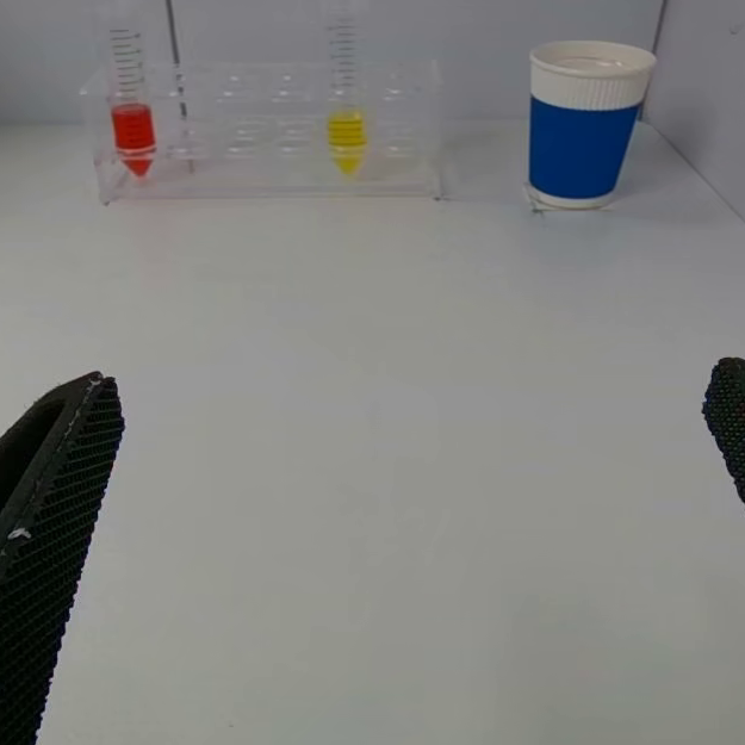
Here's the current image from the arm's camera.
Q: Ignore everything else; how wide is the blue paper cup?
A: roughly 6.2 cm
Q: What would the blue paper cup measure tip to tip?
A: That's around 11.1 cm.
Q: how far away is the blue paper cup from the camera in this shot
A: The blue paper cup sits about 45.4 cm away.
